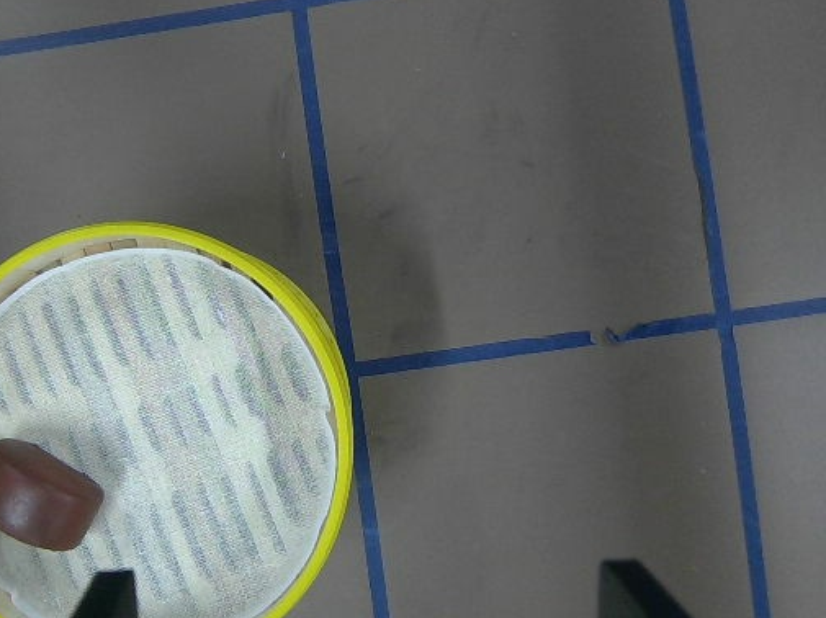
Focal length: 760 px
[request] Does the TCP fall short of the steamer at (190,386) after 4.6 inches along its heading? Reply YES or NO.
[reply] YES
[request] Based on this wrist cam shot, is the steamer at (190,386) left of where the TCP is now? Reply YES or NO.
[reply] YES
